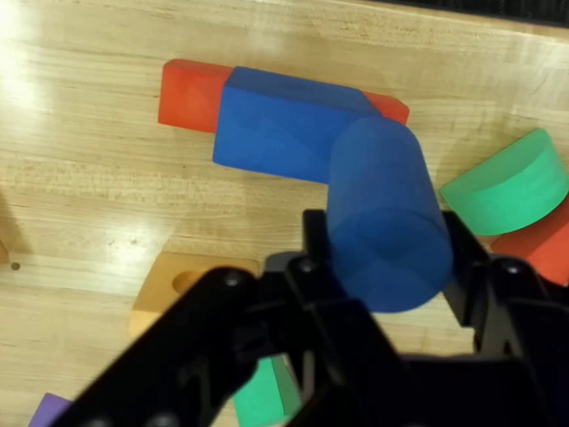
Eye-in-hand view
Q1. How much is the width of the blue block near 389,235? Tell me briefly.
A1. 3.5 cm wide.

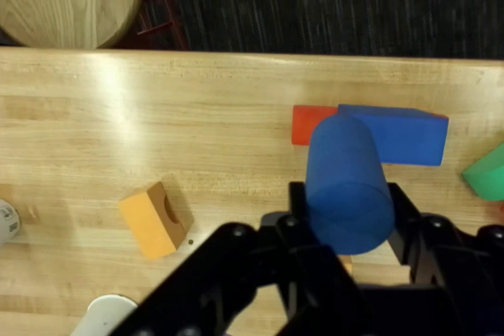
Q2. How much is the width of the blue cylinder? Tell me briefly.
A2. 3.5 cm wide.

